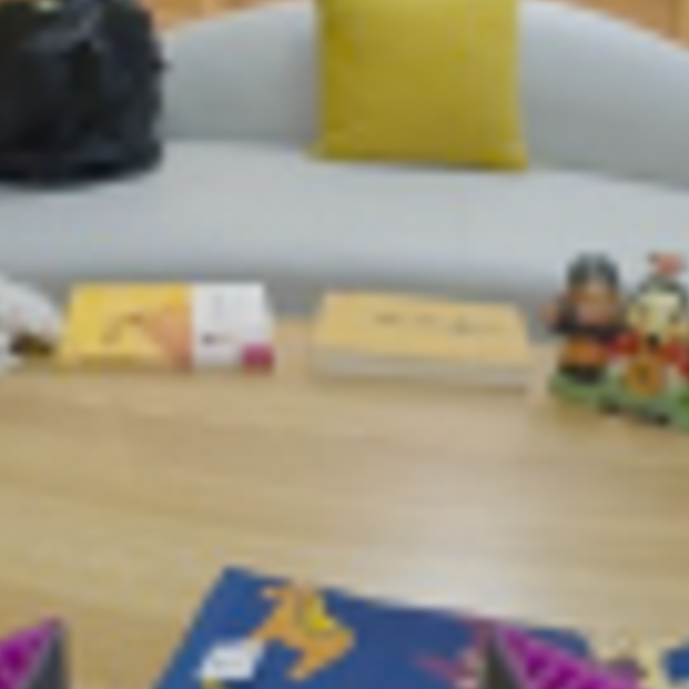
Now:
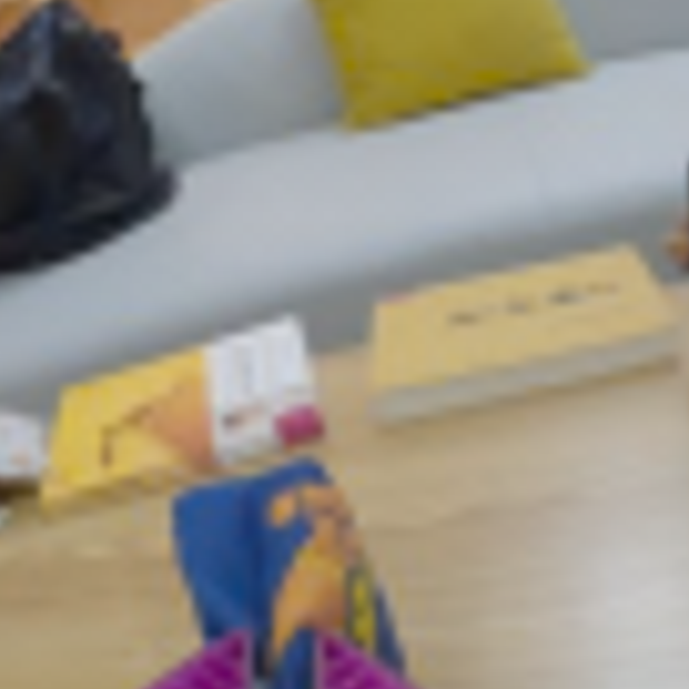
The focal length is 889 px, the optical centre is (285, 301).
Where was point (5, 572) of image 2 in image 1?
[18, 398]
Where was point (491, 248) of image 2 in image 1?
[408, 284]
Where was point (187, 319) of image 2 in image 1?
[155, 265]
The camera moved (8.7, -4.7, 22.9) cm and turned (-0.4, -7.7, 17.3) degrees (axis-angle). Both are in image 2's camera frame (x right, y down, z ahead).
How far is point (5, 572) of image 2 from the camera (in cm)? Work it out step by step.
Match in image 1: (18, 398)
Lens distortion: too large to triangulate
Estimated depth ≈ 54.4 cm
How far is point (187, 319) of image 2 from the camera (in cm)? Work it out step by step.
Match in image 1: (155, 265)
Lens distortion: small
Corrected for the turn = (155, 265) rotated by (0.4, 7.7, -17.3) degrees = (268, 281)
Shift in x = 268 - 187 = 81 px
Pixels from centre = 268 - 285 = -17 px
Depth = (focal length * move right - pixels from centre * move ahead) / shift = (889 * 8.7 - (-17) * 22.9) / 81 = (7734.3 - (-389.3)) / 81 = 8123.6 / 81 = 100.3 cm
